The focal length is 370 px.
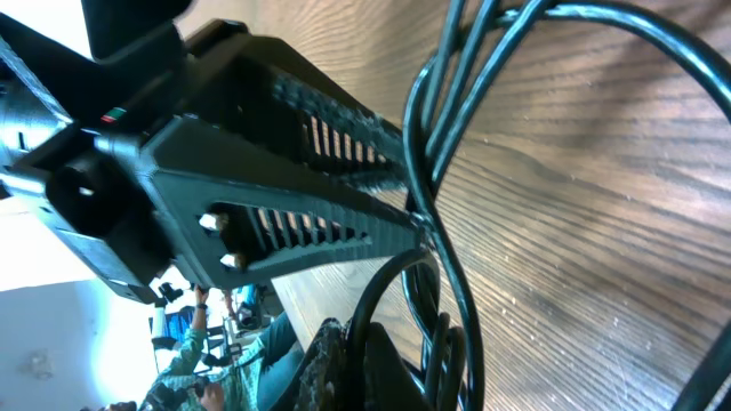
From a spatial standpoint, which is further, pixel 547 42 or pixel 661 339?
pixel 547 42

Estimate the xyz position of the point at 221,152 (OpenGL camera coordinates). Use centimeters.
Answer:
(-3.9, 1.4, -10.1)

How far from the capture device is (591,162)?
5.97 inches

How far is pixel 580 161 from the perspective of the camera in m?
0.156

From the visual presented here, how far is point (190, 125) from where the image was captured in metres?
0.101

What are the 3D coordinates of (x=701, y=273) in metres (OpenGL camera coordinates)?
(0.112, -0.023, -0.121)

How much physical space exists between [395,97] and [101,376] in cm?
403.8

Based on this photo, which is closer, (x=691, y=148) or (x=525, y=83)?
(x=691, y=148)

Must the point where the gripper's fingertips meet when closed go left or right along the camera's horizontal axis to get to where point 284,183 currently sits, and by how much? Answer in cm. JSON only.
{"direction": "left", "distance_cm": 2.1}

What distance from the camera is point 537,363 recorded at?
0.186 metres

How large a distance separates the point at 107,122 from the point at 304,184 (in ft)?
0.186

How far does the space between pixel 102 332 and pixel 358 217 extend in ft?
13.086

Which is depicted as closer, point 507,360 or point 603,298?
point 603,298

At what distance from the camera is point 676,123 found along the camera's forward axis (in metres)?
0.124

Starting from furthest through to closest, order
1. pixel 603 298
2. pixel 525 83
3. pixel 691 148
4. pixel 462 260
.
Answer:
pixel 462 260
pixel 525 83
pixel 603 298
pixel 691 148

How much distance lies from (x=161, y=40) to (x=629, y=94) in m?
0.167

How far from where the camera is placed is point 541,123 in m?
0.171

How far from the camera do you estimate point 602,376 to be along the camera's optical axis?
0.510ft

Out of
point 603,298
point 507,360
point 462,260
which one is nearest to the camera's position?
point 603,298

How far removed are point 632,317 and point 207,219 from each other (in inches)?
6.30

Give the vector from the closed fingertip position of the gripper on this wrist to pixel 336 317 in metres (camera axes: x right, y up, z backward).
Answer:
(-0.032, -0.108, -0.367)

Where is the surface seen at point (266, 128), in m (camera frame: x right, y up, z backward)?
(-0.038, 0.030, -0.147)

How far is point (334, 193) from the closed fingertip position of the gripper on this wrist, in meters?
0.040

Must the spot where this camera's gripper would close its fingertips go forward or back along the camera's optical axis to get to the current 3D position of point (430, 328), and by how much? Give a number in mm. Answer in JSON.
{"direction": "forward", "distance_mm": 20}

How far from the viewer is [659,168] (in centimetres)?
12.9

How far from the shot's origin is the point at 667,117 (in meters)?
0.126

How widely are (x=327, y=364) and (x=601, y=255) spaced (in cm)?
13.4
